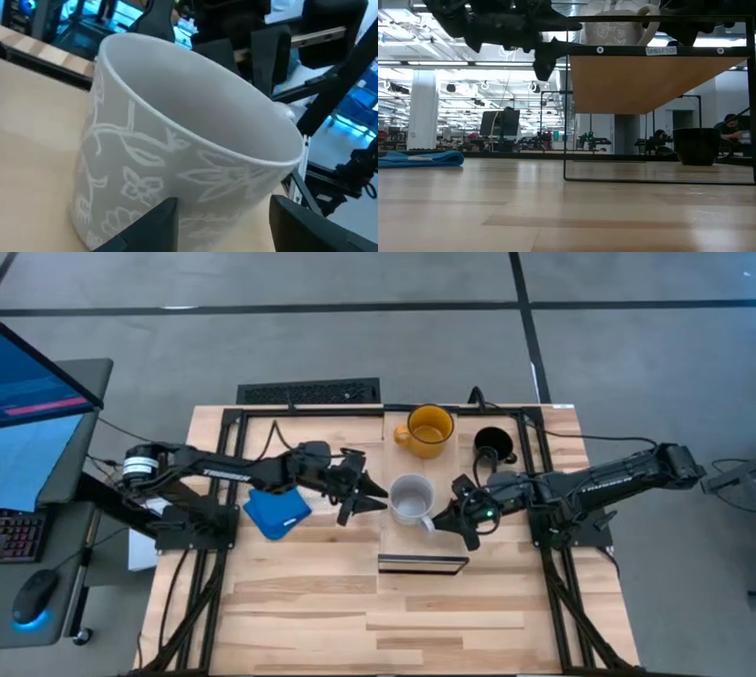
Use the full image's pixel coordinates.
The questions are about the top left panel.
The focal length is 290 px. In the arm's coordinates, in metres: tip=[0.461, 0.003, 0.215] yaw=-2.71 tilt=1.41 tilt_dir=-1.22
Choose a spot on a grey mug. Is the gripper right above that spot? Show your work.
Grey mug: at (184, 164)
Going straight down, the gripper lands at: (222, 209)
Error right in the image ≈ -0.020 m
Error up in the image ≈ 0.002 m
Image right, in the arm's axes = (cos(yaw), sin(yaw)) = (cos(-2.71), sin(-2.71)) = (-0.908, -0.418)
Image up, in the arm's axes = (-sin(yaw), cos(yaw)) = (0.418, -0.908)
Move = error right × image right + error up × image up = -0.020 × (-0.908, -0.418) + 0.002 × (0.418, -0.908) = (0.019, 0.007) m
New position = tip + move = (0.461, 0.003) + (0.019, 0.007) = (0.480, 0.010) m
Length of the move = √(0.019² + 0.007²) = 0.02025 m
Lined up (within 0.02 m)? 0.02025 ≥ 0.02, so no
